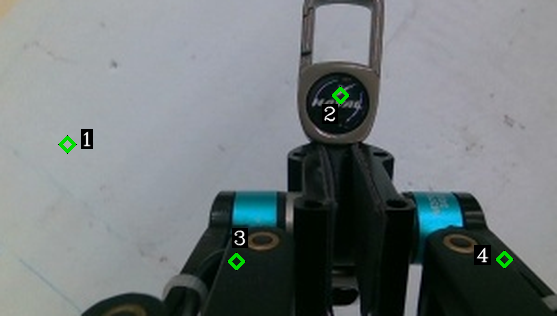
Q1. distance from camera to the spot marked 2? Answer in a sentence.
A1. That's 4.8 in.

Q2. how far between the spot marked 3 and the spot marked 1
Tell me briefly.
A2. Straight line: 10.2 in.

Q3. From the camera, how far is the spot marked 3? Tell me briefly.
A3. About 2.7 in.

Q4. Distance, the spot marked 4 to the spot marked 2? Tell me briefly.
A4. About 2.7 in, straight-line.

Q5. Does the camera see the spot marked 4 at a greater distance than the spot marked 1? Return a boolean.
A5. false

